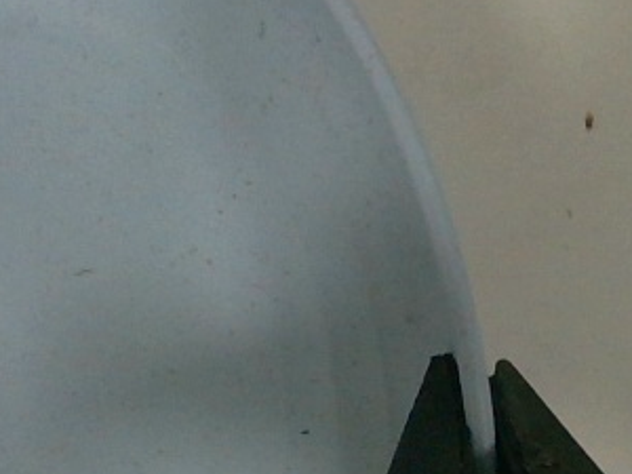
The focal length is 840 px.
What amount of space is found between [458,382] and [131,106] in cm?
7.8

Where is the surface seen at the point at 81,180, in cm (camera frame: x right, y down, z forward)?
(-4.0, -1.0, 14.5)

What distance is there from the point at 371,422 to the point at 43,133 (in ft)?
0.254

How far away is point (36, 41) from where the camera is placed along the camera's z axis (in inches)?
5.97

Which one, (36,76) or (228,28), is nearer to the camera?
(228,28)

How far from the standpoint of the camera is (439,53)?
0.521ft

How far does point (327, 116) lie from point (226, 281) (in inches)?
1.20

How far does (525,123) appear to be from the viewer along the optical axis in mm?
154

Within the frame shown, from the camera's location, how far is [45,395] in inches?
5.66

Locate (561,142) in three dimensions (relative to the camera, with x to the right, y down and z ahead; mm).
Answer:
(45, -18, 152)

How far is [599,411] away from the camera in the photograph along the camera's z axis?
144mm

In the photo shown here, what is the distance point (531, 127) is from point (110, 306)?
0.081 m

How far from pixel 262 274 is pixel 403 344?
26 millimetres

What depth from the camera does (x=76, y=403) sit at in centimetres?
14.1

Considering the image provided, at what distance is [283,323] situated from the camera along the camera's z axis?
12.8 centimetres

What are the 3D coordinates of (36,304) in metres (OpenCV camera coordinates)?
(-0.047, 0.011, 0.146)

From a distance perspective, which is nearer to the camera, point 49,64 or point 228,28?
point 228,28

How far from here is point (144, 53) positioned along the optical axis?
5.54 inches

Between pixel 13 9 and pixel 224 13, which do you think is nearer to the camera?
pixel 224 13

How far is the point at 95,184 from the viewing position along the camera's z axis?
5.66 inches
